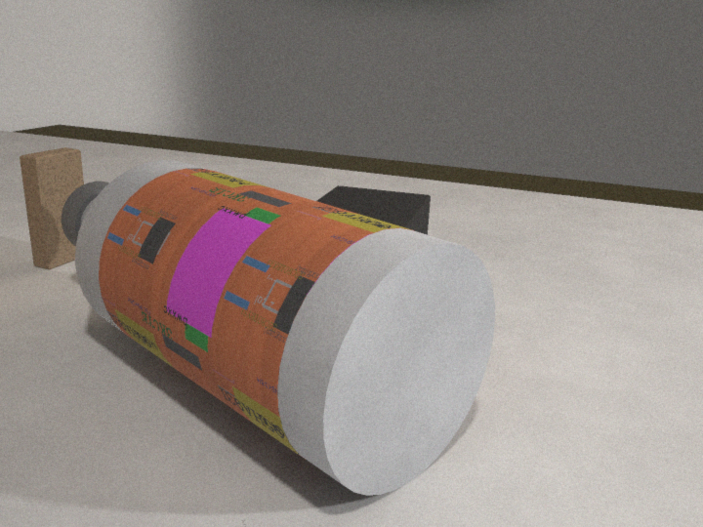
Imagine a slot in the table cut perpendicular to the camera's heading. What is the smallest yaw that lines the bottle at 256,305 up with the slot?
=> 45 deg
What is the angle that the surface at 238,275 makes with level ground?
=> 53 deg
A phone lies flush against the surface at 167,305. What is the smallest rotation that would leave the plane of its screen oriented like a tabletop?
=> 82 deg
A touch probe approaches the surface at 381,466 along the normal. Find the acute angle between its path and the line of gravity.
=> 90 deg
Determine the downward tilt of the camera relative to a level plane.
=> 20 deg
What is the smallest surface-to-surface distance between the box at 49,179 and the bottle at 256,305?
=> 4 cm
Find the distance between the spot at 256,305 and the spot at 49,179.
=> 18 cm
